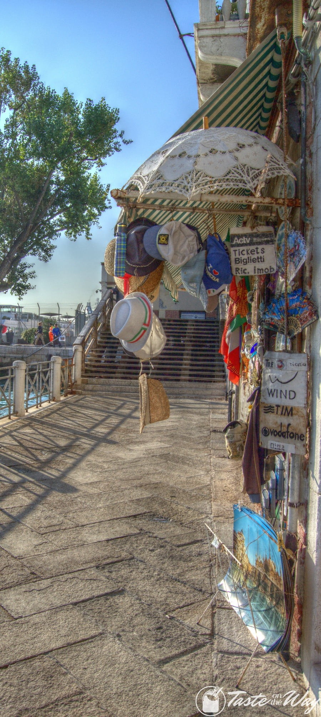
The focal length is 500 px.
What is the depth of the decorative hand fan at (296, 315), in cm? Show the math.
Endpoints: (265, 327), (308, 294)
Real size ≈ 28.4 cm
Apparent size = √((308 − 265)² + (327 − 294)²) = 54 px
Depth = focal length × real size ÷ apparent size = 500 × 28.4 ÷ 54 = 263.0 cm
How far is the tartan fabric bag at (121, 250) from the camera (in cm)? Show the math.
Endpoints: (121, 223), (119, 277)
Real size ≈ 38.8 cm
Apparent size = √((121 − 119)² + (277 − 223)²) = 54 px
Depth = focal length × real size ÷ apparent size = 500 × 38.8 ÷ 54 = 359.3 cm
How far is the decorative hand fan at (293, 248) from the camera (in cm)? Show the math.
Endpoints: (291, 227), (291, 280)
Real size ≈ 29.2 cm
Apparent size = 280 − 227 = 53 px
Depth = focal length × real size ÷ apparent size = 500 × 29.2 ÷ 53 = 275.5 cm
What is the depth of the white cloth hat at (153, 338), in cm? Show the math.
Endpoints: (159, 319), (140, 359)
Real size ≈ 32.5 cm
Apparent size = √((159 − 140)² + (359 − 319)²) = 44 px
Depth = focal length × real size ÷ apparent size = 500 × 32.5 ÷ 44 = 369.3 cm
